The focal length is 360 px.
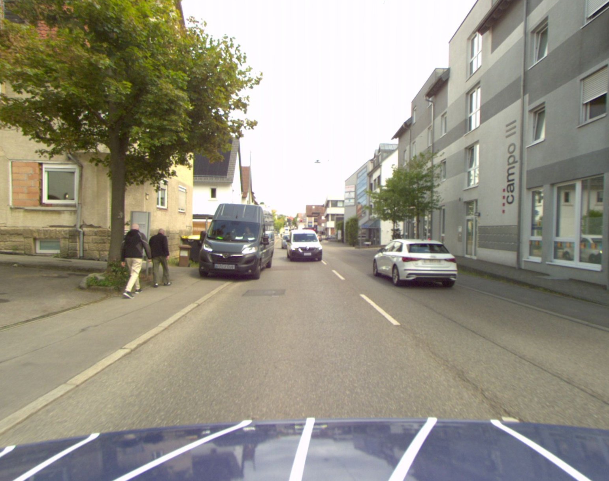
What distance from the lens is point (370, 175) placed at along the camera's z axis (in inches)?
2114

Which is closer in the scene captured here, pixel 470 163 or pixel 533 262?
pixel 533 262

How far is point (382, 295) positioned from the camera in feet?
32.4

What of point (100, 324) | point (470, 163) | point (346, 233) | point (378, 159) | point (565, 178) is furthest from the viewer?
point (346, 233)

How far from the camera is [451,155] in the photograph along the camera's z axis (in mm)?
20932

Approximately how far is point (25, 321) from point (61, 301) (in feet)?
4.64

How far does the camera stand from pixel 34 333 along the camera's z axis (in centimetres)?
595

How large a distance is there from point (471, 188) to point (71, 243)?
724 inches

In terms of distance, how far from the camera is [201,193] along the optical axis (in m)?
40.9

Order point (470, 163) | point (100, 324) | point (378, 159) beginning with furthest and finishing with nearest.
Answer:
point (378, 159), point (470, 163), point (100, 324)

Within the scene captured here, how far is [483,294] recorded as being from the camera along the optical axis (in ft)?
33.1

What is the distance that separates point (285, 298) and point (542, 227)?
9551 mm

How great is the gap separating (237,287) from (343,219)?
5100 cm

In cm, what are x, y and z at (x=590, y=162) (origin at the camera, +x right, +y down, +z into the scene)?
(806, -219, 995)

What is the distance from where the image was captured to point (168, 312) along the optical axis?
767 cm

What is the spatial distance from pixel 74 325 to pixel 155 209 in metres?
10.9

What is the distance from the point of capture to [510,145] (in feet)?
46.8

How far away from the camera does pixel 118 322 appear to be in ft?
22.1

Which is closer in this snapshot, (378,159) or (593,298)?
(593,298)

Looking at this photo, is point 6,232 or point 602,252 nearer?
point 602,252

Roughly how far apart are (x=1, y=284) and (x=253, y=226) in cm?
701

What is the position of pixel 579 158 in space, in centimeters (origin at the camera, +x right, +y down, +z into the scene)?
(807, -241, 1035)

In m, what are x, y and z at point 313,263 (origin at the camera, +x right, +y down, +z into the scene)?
(0.53, 1.24, 19.47)
